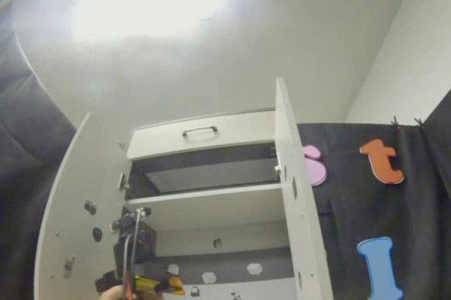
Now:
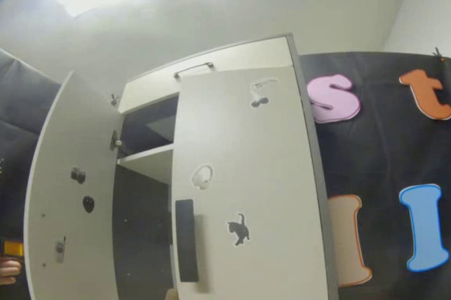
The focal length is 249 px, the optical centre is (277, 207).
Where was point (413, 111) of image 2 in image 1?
[369, 177]
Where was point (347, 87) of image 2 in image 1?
[316, 156]
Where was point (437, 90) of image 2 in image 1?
[391, 157]
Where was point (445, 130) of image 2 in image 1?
[396, 192]
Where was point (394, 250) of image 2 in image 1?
[355, 291]
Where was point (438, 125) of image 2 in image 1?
[390, 188]
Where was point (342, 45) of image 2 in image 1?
[309, 113]
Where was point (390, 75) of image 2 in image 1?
[352, 146]
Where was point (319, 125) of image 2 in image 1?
hidden
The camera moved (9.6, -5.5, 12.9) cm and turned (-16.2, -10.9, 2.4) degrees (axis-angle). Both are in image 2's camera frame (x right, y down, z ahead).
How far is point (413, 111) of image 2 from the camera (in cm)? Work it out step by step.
In image 1: (369, 177)
Lens distortion: too large to triangulate
Estimated depth ≈ 77.3 cm
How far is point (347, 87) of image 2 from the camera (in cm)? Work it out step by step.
In image 1: (316, 156)
Lens distortion: too large to triangulate
Estimated depth ≈ 83.1 cm
